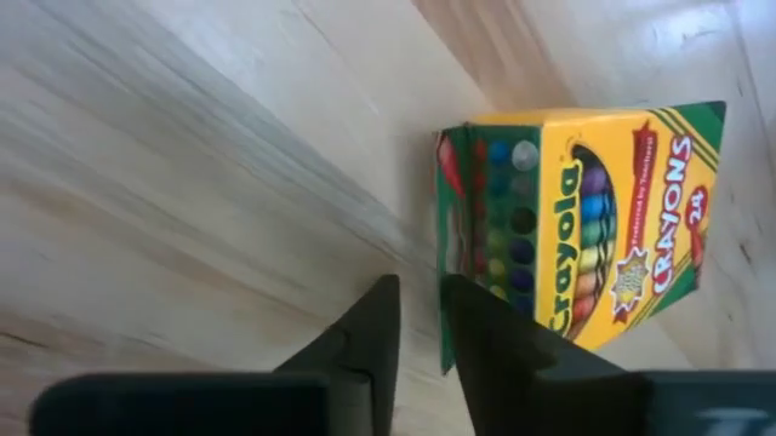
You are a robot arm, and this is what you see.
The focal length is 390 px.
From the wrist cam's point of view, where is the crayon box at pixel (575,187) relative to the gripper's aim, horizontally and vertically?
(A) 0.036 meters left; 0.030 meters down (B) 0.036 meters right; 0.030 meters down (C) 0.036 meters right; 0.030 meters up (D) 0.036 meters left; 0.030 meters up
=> (C)
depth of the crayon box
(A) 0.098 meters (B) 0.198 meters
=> (A)
